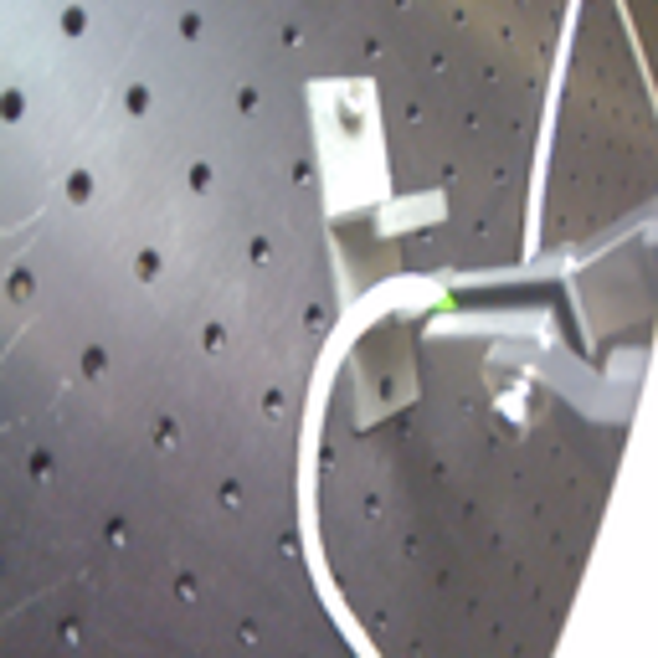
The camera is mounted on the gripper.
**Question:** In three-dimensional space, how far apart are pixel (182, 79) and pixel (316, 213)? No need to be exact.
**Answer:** It's about 53 mm.

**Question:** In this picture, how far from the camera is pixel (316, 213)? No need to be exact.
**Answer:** 172 mm.

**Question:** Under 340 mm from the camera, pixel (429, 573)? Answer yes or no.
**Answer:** Yes

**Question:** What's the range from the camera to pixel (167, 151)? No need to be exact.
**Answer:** That's 142 mm.

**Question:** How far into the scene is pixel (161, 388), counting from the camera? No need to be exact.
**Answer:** The camera is 142 mm from pixel (161, 388).

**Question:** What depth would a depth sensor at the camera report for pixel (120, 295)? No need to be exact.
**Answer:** Around 135 mm.

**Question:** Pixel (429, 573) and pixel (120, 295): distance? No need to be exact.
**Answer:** My estimate is 140 mm.

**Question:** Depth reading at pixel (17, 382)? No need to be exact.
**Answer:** Somewhere near 119 mm.

